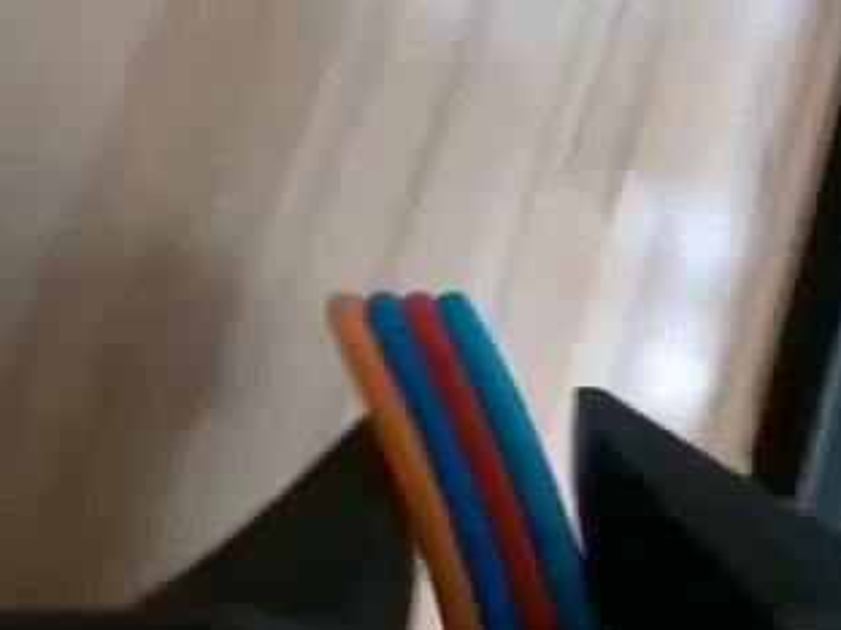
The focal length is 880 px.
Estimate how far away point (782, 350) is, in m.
0.292
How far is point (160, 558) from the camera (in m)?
0.096
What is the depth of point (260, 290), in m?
0.100
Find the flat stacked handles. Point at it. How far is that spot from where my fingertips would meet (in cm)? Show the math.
Where the fingertips would meet: at (500, 420), depth ~ 10.9 cm
Flat stacked handles: at (455, 488), depth ~ 8.2 cm
Ahead = object depth - fingertip depth = 8.2 - 10.9 = -2.7 cm
Right of the fingertips ~ -0.7 cm
Down from the fingertips ~ 0.2 cm
Distance = sqrt(ahead**2 + right**2 + down**2) = sqrt((-2.7)**2 + (-0.7)**2 + 0.2**2) = 2.8 cm
